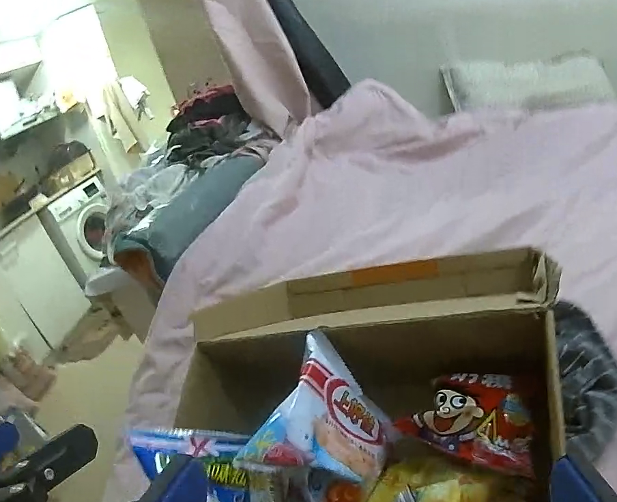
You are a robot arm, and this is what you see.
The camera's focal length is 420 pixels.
Q: distance from the red oval label located at [342, 419] to point [50, 423]? I need it in inches.
A: I'd say 77.1 inches.
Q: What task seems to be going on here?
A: The gripper seems to be picking up or placing snack packets in a cardboard box.
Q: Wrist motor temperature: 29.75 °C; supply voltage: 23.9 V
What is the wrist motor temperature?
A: 29.75 °C
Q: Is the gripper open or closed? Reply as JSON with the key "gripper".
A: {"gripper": "open"}
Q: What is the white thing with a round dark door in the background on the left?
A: It is a front-loading washing machine.
